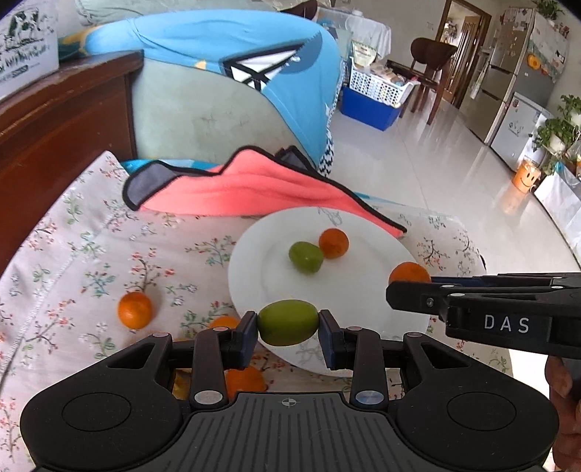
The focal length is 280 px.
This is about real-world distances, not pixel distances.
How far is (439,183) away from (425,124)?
1.146 meters

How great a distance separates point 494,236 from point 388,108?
38.45 inches

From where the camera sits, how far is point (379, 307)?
0.252m

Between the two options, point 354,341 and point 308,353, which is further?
point 308,353

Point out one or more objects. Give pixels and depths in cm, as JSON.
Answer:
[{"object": "loose orange", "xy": [135, 310], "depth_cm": 18.8}, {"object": "small orange", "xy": [334, 243], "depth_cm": 27.7}, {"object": "white plate", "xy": [367, 291], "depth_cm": 26.5}, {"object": "green fruit", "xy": [288, 322], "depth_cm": 13.5}, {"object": "floral cloth", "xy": [87, 254], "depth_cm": 24.3}]

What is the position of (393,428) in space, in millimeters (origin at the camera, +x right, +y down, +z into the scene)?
(23, 42, 46)

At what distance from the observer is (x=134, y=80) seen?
0.335 meters

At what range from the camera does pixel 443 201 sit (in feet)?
3.752

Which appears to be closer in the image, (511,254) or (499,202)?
(511,254)

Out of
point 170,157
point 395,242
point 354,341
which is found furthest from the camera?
point 170,157

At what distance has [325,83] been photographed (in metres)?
0.328

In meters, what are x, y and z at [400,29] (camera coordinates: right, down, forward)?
(1.666, -3.204, 3.095)

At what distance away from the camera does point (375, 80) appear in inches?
56.07

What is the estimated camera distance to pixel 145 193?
310 mm

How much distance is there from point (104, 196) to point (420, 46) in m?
2.868

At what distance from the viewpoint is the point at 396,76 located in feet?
4.632

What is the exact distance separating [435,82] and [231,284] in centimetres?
239.7

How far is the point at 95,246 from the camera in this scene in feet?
0.833
